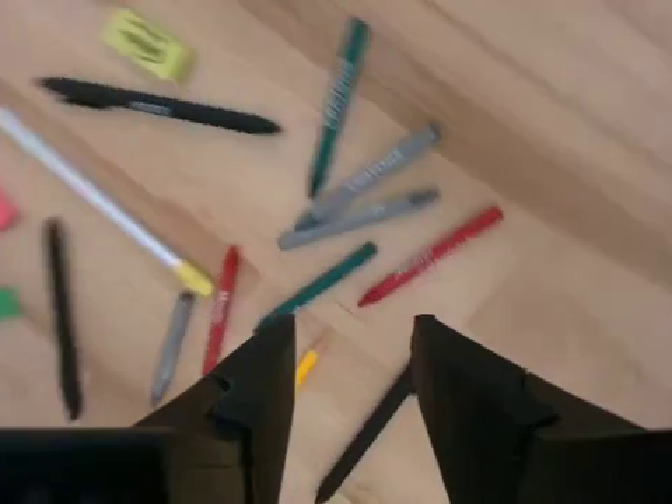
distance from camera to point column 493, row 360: 8.1 centimeters.
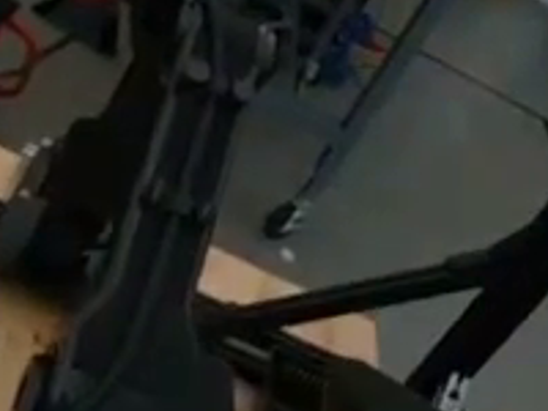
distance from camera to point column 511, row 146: 463.3 centimeters.
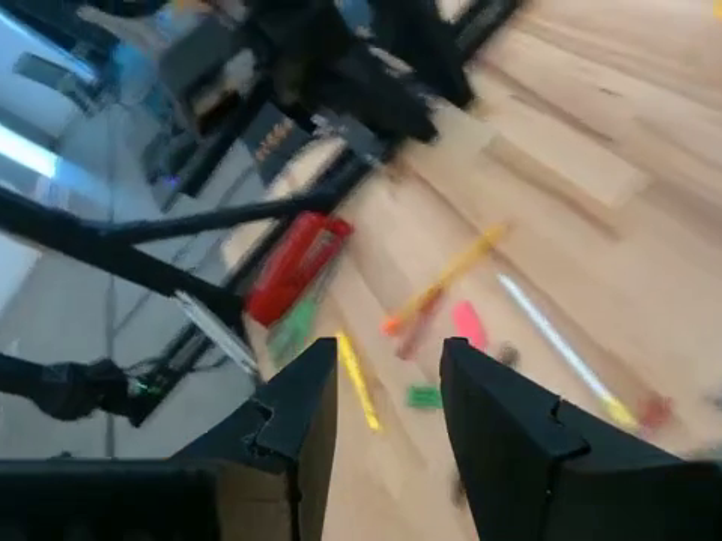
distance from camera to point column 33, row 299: 487.1 centimeters.
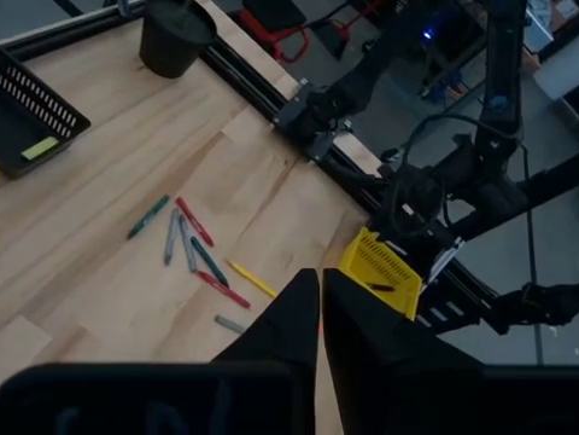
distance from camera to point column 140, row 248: 50.4 centimeters.
